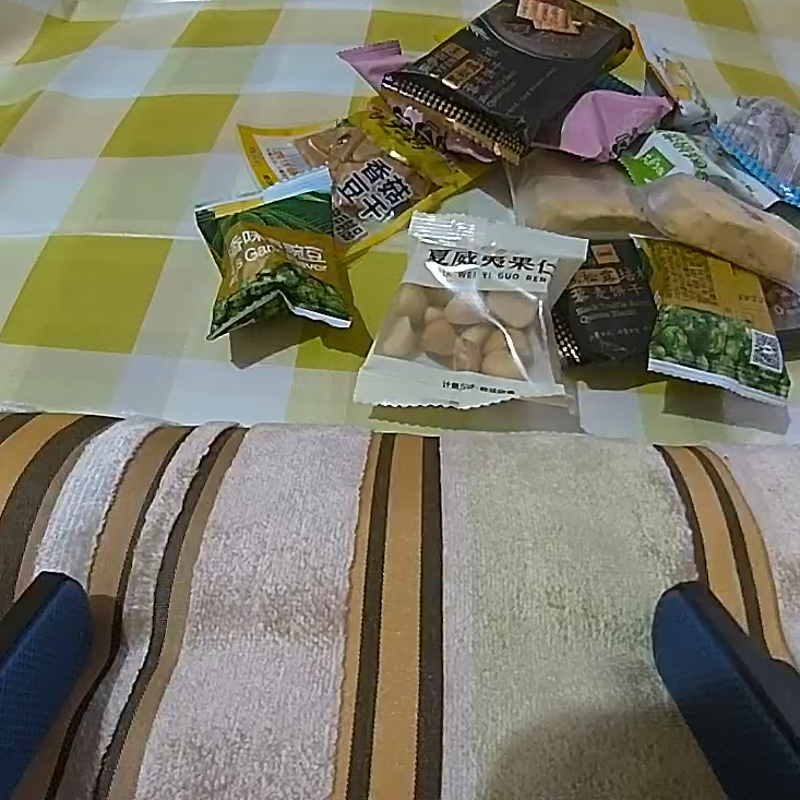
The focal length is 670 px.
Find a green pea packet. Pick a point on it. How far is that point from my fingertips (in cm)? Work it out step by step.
Where the fingertips would meet: at (368, 563), depth ≈ 13.1 cm
Green pea packet: at (275, 249), depth ≈ 21.3 cm
Ahead = object depth − fingertip depth = 21.3 − 13.1 = 8.2 cm
Right of the fingertips ≈ -3.0 cm
Down from the fingertips ≈ -8.0 cm
Total distance = √(ahead² + right² + down²) = √(8.2² + (-3.0)² + (-8.0)²) = 11.8 cm
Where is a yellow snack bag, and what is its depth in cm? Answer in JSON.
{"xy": [384, 170], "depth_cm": 25.3}
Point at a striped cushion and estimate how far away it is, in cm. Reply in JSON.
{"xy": [372, 776], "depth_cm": 8.7}
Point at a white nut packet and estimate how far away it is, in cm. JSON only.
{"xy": [464, 338], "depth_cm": 20.0}
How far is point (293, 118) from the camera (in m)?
0.292
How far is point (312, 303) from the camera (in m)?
0.208
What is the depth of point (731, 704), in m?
0.077
